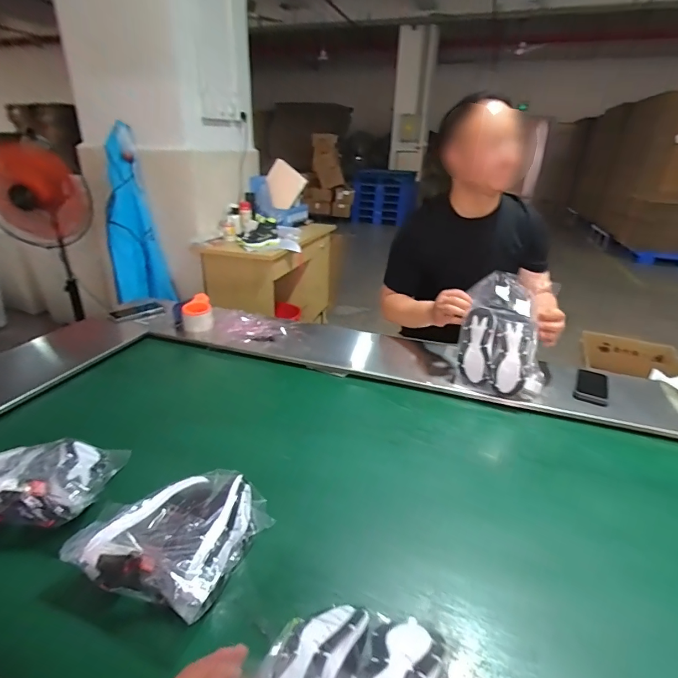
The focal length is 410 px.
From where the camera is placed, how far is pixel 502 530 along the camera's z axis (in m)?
0.755

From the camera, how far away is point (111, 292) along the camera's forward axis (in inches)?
90.44

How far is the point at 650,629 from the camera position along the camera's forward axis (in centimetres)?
63.0

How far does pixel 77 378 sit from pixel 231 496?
25.76 inches

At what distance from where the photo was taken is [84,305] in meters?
2.128

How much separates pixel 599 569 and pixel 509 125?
978 millimetres

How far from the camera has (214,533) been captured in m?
0.556

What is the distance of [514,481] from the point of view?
2.571ft

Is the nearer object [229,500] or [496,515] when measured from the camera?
[229,500]

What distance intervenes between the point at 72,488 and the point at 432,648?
1.762ft

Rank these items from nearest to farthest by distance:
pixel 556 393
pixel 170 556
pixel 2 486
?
pixel 170 556 < pixel 2 486 < pixel 556 393

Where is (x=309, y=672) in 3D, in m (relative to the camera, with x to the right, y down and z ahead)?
(-0.029, 0.323, 0.394)

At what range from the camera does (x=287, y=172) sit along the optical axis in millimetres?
2446

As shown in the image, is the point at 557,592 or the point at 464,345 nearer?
the point at 557,592

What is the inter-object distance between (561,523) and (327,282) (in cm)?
224.7

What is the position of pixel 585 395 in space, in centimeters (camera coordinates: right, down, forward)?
(58.8, 13.5, 96.9)

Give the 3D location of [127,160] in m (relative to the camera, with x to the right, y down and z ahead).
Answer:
(-1.047, -0.882, 2.013)

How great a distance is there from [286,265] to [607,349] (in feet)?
5.031

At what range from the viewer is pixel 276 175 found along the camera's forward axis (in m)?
2.472

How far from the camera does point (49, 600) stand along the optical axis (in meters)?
0.556

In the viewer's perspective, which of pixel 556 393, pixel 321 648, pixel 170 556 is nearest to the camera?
pixel 321 648

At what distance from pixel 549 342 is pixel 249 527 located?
0.779m
